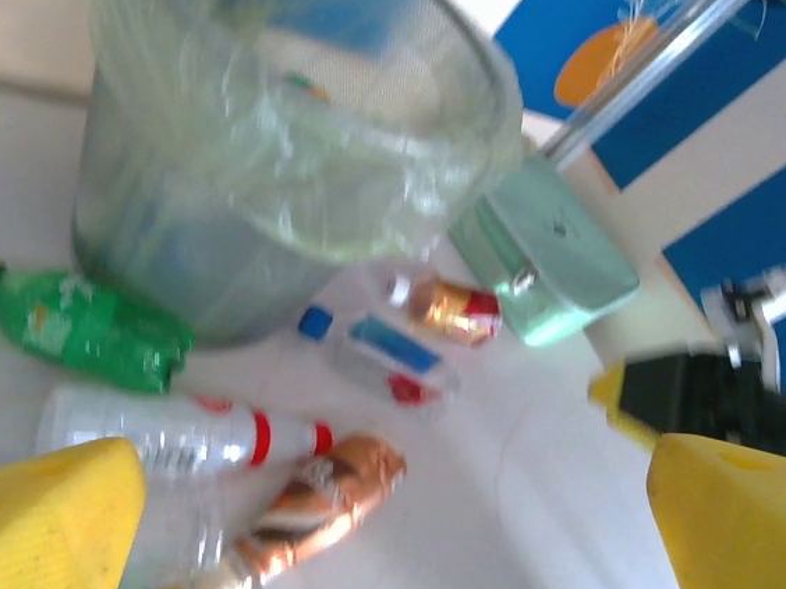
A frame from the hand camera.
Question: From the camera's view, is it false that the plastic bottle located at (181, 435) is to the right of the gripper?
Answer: yes

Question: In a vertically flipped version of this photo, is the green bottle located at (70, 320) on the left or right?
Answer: left

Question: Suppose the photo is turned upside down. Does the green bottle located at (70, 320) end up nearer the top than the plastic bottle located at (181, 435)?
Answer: no

